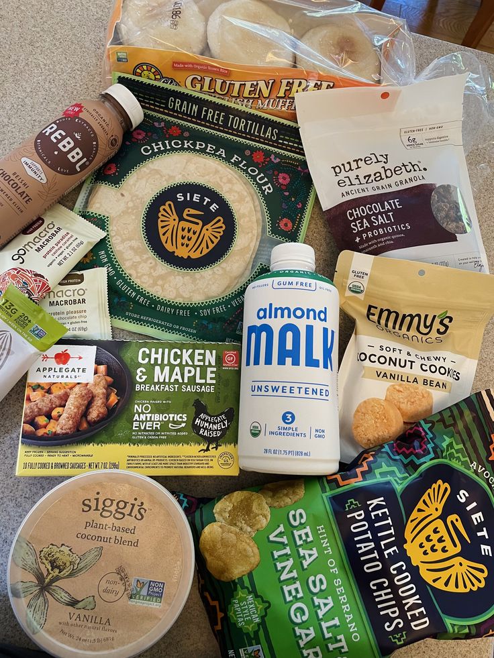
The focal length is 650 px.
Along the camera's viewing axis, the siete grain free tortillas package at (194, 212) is 53.3 cm out.
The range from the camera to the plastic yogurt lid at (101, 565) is 42.5 cm.
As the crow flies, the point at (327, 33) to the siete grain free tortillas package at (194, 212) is 18.2 cm.
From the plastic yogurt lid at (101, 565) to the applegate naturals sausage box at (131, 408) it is 11.8 cm.
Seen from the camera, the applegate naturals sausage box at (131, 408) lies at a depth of 49.6 cm.
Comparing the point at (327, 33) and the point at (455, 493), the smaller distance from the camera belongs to the point at (455, 493).
